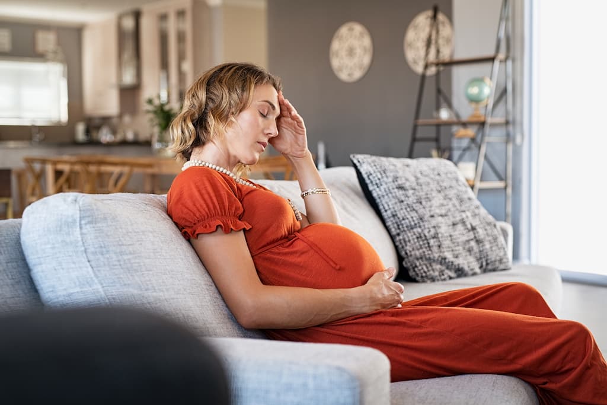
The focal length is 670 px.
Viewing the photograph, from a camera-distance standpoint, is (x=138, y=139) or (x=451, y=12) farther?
(x=138, y=139)

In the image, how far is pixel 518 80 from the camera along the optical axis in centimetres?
531

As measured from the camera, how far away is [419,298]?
5.66 feet

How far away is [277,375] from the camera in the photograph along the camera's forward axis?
36.7 inches

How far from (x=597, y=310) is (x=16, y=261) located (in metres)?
3.57

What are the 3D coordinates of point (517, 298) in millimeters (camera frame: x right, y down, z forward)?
(550, 246, 1725)

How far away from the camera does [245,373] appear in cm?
95

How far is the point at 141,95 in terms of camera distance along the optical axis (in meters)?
9.81

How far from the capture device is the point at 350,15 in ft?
23.0

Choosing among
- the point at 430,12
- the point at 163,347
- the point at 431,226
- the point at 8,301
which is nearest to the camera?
the point at 163,347

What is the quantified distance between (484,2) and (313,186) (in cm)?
412

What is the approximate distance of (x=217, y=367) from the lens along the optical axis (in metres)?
0.37

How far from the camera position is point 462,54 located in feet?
18.5

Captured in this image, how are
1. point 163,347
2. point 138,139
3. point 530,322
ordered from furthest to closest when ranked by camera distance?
point 138,139 > point 530,322 > point 163,347

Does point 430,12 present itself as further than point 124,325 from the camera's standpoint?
Yes

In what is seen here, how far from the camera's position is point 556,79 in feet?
17.0

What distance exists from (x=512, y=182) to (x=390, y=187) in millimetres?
3195

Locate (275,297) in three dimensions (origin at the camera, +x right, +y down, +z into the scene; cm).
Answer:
(-6, 19, 135)

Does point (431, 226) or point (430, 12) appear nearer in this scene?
point (431, 226)

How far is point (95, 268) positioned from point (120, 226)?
109mm

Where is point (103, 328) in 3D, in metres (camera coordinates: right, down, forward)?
(-0.10, 0.07, 0.35)

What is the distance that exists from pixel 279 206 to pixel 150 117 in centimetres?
848

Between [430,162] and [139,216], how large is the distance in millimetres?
1708
